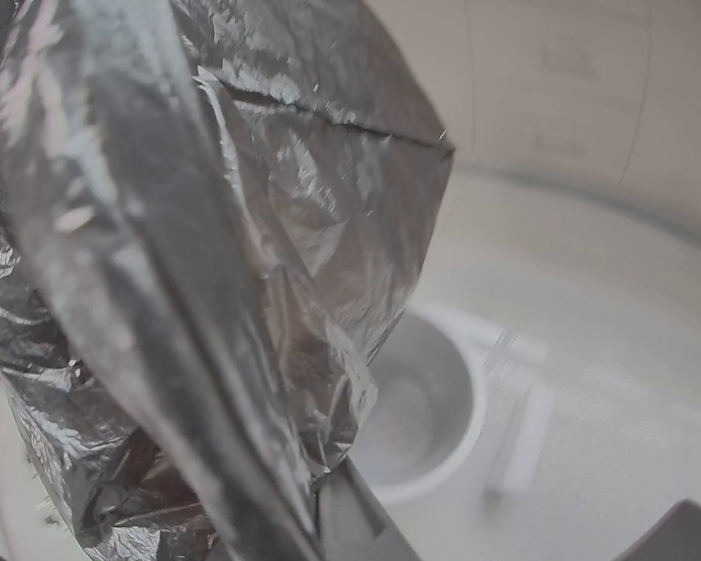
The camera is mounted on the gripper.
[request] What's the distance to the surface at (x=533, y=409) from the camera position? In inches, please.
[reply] 14 in
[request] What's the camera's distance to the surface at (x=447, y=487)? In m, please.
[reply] 0.37 m
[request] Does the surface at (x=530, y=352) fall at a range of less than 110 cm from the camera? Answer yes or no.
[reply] yes
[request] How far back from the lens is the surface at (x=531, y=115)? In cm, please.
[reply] 60 cm
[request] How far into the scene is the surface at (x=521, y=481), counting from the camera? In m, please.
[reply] 0.28 m
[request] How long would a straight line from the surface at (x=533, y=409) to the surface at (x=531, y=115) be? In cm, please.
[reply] 71 cm
